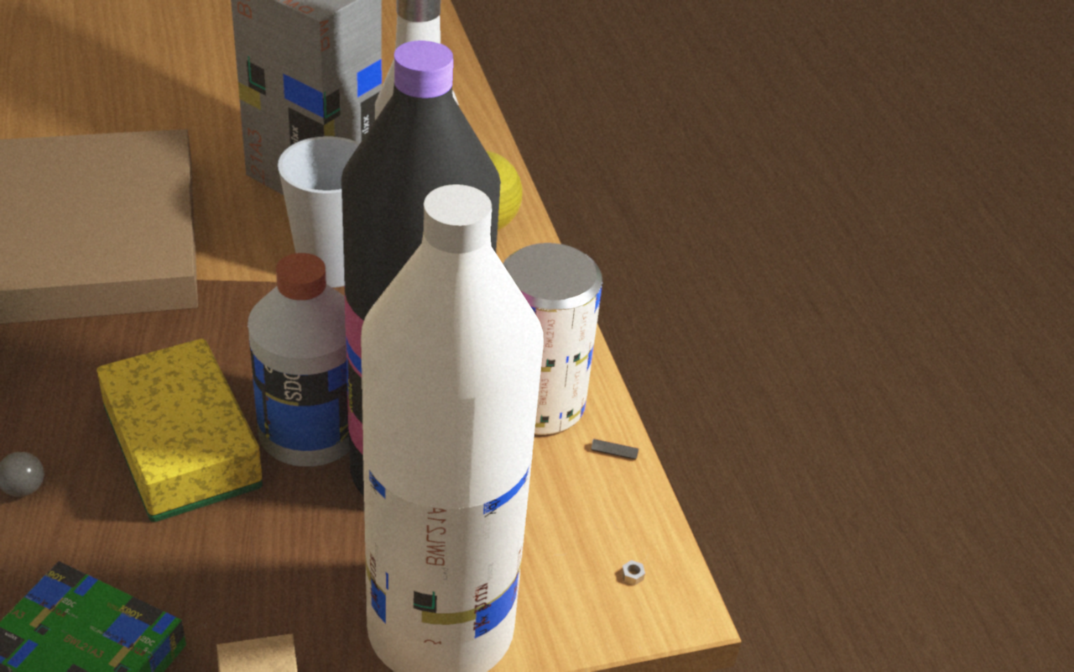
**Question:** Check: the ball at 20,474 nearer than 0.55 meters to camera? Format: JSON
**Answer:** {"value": false}

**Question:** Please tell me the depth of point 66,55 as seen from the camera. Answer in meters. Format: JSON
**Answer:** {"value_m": 1.250}

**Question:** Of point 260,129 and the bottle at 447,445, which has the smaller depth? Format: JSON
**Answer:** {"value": "bottle at 447,445"}

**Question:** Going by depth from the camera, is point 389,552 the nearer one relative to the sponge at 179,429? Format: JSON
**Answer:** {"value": true}

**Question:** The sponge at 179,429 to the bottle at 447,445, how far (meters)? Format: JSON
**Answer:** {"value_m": 0.283}

